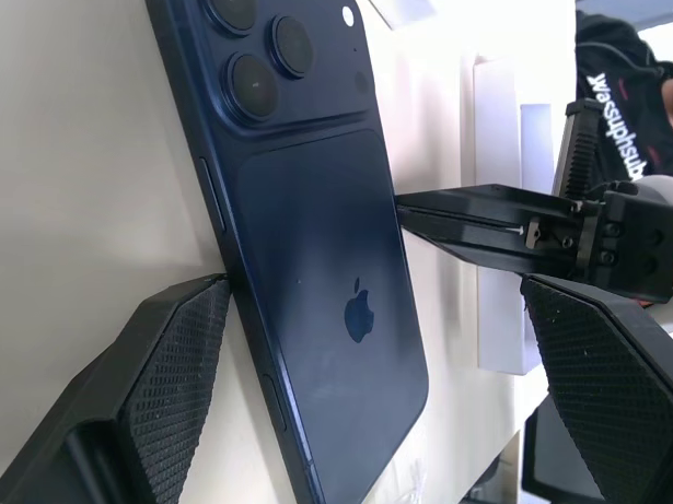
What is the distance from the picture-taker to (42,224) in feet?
0.23

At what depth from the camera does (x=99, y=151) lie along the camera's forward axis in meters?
0.08

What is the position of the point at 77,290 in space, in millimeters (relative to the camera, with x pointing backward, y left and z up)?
(-75, 46, -7)

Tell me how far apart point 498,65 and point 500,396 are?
0.690ft

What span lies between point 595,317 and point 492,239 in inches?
3.44

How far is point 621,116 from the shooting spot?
839 millimetres

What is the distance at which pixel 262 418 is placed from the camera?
108mm

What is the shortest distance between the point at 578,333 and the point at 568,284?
0.047ft

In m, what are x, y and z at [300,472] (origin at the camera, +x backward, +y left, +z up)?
(-0.107, 0.009, -0.055)

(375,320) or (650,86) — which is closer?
(375,320)

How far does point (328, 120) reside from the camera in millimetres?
112

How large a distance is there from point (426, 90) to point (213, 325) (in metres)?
0.14

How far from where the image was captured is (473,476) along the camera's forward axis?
245mm

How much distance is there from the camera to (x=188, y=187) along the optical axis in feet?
0.30

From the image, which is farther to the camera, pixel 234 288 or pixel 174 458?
pixel 234 288

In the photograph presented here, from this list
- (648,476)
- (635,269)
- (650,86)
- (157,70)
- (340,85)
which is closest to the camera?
(648,476)

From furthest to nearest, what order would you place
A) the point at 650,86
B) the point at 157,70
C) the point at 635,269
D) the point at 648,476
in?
the point at 650,86, the point at 635,269, the point at 157,70, the point at 648,476

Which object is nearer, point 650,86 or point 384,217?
point 384,217

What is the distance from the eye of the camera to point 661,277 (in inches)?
5.90

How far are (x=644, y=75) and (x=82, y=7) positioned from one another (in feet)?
3.41

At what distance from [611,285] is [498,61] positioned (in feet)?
0.49

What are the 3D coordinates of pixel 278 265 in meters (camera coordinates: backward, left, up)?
(-0.098, 0.013, -0.003)

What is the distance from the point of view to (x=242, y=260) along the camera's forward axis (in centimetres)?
9.2
